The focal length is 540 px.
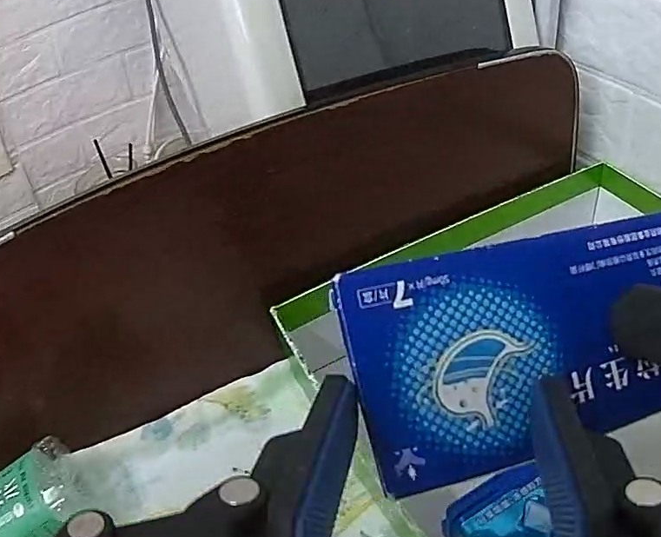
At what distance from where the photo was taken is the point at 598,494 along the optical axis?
7.2cm

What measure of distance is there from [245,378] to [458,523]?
16.7 cm

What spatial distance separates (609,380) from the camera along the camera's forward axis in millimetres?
114

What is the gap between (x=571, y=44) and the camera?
0.34 metres

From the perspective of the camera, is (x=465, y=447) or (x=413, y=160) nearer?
(x=465, y=447)

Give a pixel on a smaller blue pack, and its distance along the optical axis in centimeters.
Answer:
(504,532), 19.4 centimeters

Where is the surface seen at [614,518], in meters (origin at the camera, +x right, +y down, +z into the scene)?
(0.042, 0.040, 0.067)

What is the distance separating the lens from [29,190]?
2.297 feet

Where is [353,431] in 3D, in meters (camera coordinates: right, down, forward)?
(0.004, 0.035, 0.112)

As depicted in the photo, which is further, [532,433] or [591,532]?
[532,433]

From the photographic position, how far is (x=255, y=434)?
31.8 centimetres

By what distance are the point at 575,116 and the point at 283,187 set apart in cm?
21.6

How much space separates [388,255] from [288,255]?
0.06 m

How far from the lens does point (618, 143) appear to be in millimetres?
341

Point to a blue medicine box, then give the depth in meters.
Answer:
(495,358), 0.116 meters

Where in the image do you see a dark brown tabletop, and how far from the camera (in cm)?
(104, 314), 26.5 cm

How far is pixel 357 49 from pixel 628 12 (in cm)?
18.4

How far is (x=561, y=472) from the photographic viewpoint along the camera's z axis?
0.08 meters

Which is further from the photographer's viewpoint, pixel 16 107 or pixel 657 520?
pixel 16 107

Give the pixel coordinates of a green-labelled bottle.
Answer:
(9,523)

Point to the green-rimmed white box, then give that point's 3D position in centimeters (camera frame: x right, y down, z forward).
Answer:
(538, 202), at (14.4, -4.7, 34.9)

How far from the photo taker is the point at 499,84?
297mm
